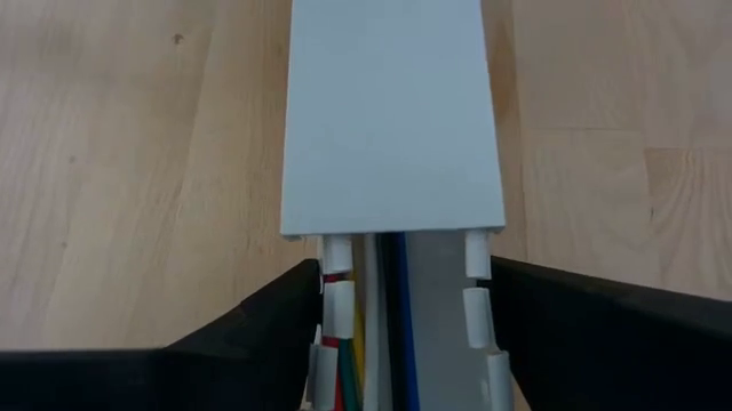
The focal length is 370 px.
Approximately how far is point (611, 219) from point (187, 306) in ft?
0.49

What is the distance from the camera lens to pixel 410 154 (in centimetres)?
8.6

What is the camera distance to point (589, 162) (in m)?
0.13

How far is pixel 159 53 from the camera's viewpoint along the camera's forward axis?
0.527 ft

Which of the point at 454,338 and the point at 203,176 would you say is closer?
the point at 454,338

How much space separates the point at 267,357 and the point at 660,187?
138 mm

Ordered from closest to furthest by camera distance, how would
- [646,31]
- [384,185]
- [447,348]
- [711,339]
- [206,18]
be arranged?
[711,339] < [384,185] < [447,348] < [646,31] < [206,18]

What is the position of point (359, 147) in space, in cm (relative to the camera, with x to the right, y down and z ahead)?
(-0.2, -1.5, 8.7)

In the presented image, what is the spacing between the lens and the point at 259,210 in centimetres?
13.7

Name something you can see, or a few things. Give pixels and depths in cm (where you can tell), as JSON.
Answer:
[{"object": "lid", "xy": [392, 114], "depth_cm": 8.9}, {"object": "cables", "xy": [371, 341]}]

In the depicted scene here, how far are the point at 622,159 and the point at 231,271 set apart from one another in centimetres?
14.5

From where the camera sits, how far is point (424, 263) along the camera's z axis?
0.415ft

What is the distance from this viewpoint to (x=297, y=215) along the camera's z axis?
83 millimetres

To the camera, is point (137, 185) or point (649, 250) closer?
point (649, 250)

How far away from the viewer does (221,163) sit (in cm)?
14.4

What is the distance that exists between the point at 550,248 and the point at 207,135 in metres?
0.14

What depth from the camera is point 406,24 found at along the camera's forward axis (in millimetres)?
95

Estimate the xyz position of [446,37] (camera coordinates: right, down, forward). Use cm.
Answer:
(2.0, -4.4, 9.3)
